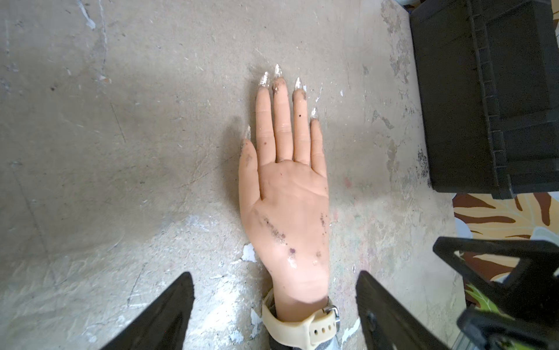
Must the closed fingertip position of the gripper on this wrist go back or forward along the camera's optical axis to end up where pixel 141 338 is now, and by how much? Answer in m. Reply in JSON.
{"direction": "back", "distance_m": 0.035}

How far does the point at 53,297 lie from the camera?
0.11 m

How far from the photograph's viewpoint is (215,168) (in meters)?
0.17

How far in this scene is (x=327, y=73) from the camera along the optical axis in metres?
0.27

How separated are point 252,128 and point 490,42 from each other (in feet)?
1.55

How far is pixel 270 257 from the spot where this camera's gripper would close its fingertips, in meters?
0.06

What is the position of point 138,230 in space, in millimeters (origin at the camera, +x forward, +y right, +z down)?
(135, -96, 38)

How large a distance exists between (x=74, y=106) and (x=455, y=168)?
1.839ft

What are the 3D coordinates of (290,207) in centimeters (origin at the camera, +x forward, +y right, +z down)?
(16.5, 1.1, 2.8)

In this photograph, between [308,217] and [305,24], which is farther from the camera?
[305,24]

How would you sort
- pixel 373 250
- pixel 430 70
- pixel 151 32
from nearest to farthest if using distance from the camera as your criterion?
pixel 151 32 < pixel 373 250 < pixel 430 70

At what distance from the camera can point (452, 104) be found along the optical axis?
39.5 cm

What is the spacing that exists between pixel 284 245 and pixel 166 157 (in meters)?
0.11

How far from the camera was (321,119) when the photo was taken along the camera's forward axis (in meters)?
0.25

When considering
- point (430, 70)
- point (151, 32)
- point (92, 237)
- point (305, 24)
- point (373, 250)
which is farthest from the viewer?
point (430, 70)

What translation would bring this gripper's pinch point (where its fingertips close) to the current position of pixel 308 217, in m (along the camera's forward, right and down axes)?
(0.073, 0.026, -0.014)

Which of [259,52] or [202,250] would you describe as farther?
[259,52]

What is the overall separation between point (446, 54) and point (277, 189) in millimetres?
481

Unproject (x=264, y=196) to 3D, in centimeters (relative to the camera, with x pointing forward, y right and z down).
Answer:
(16.4, -1.1, 1.9)

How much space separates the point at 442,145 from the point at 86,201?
21.81 inches

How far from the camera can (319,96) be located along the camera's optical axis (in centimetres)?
25.3

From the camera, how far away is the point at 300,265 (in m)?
0.15

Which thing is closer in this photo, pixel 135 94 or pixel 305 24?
pixel 135 94

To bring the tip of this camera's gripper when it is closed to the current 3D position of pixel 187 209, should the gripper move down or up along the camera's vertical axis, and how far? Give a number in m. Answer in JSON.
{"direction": "up", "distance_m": 0.023}

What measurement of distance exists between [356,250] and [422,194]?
0.810ft

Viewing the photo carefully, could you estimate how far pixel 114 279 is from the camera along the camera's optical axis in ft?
0.41

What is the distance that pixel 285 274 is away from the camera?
153 millimetres
